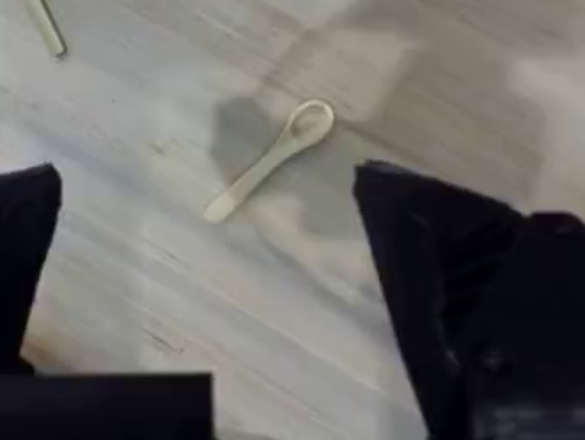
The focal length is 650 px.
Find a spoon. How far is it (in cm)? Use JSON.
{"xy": [311, 121], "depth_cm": 41.6}
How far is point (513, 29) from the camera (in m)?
0.382
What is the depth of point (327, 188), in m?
0.422
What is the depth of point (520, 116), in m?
0.390
